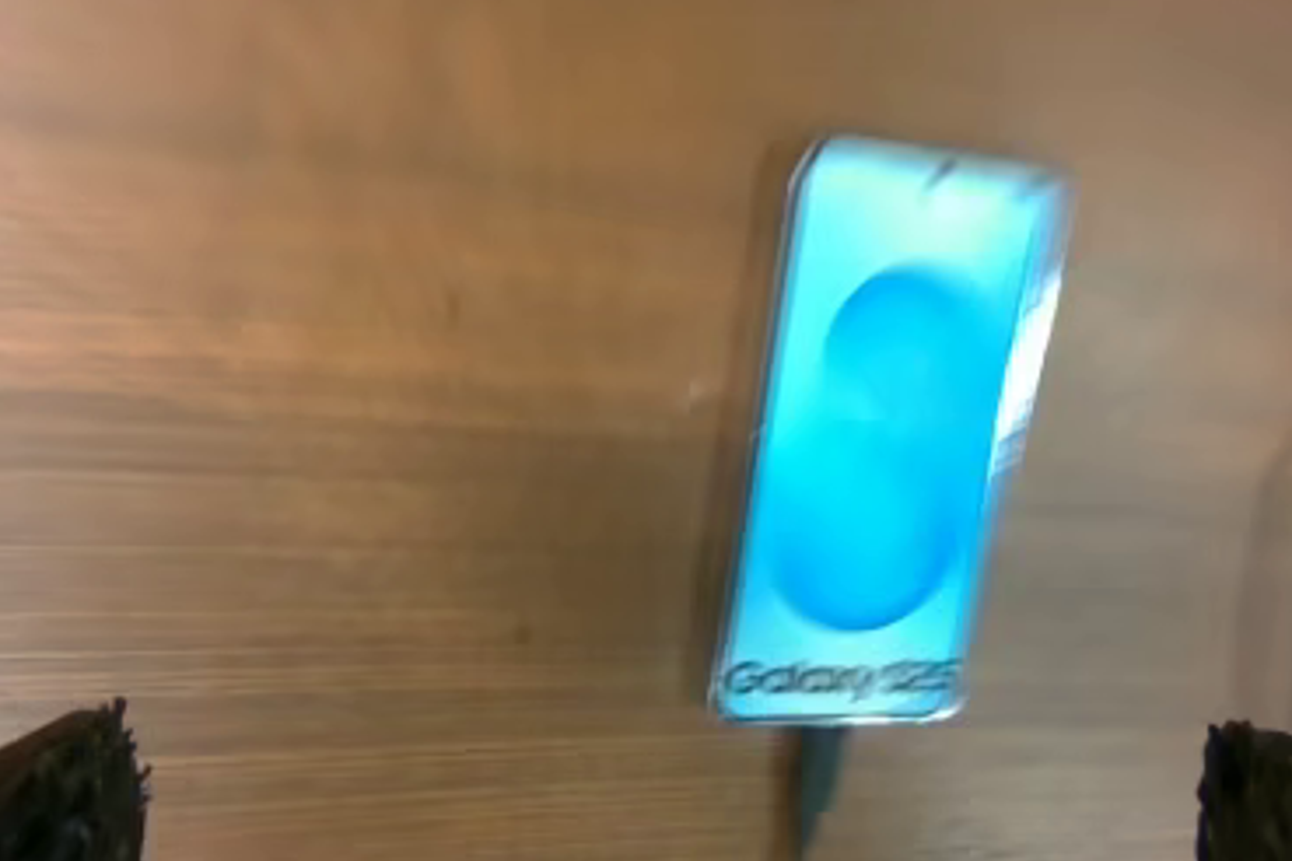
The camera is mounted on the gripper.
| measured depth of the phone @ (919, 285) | 28 cm |
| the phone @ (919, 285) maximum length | 15 cm |
